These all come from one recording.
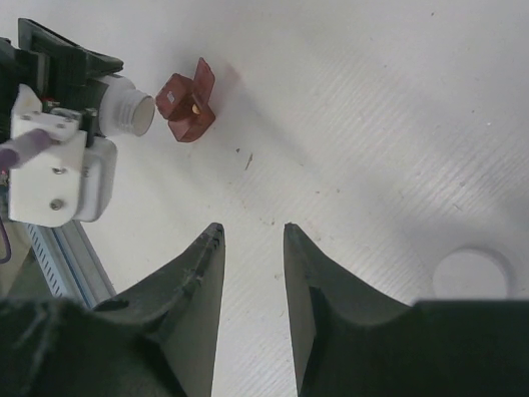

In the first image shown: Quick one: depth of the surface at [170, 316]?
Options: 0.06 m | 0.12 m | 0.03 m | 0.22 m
0.06 m
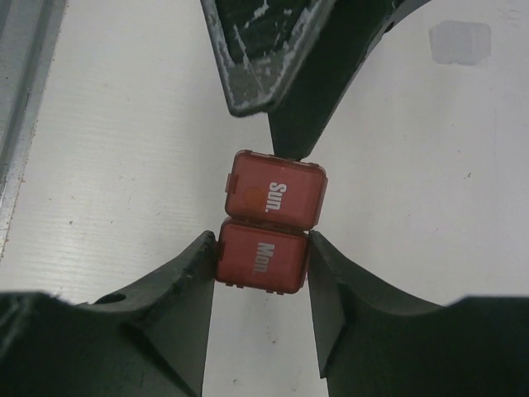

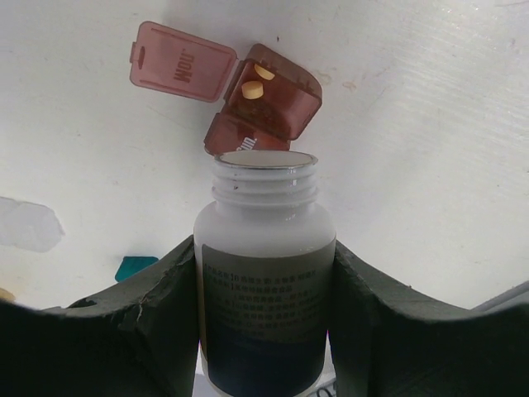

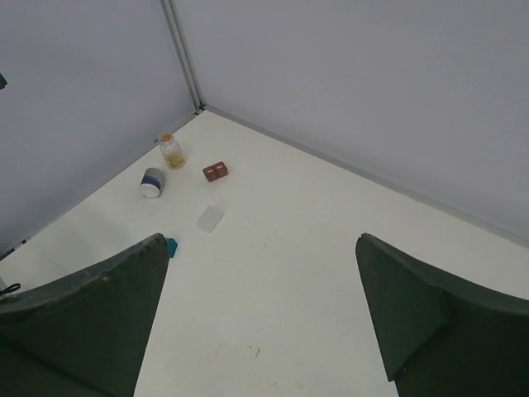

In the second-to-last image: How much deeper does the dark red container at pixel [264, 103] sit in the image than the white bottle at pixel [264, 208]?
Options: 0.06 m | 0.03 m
0.06 m
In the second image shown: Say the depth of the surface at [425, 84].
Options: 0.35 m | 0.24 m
0.35 m
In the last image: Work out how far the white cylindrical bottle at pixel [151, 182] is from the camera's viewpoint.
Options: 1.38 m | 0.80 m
0.80 m
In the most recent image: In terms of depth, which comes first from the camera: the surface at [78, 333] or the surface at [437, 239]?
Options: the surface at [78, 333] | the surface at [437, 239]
the surface at [78, 333]
